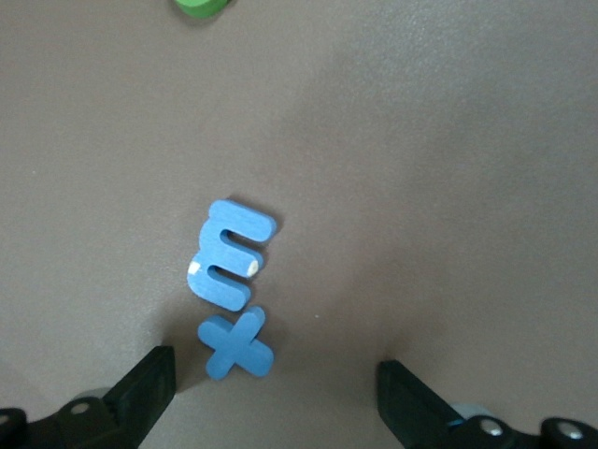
Q: From where this photo was taken, how far away is the surface at <177, 210>, in cm? No need to be exact.
A: 14
Q: Along the viewing direction, how far away is the surface at <582, 416>, in cm? No need to be exact.
A: 13
Q: From where this photo was taken, how far away is the surface at <296, 397>, in cm? No need to be exact.
A: 14
Q: Estimate the distance between the camera and the surface at <102, 132>. [cm] No need to be exact.
A: 14
Q: Estimate depth: the surface at <270, 227>. [cm] No need to be exact.
A: 13
Q: Less than 7 centimeters between the lens and the surface at <230, 403>?
A: No.
Q: If I'm looking through this camera, how far away is the surface at <0, 191>, in cm? No need to be exact.
A: 15
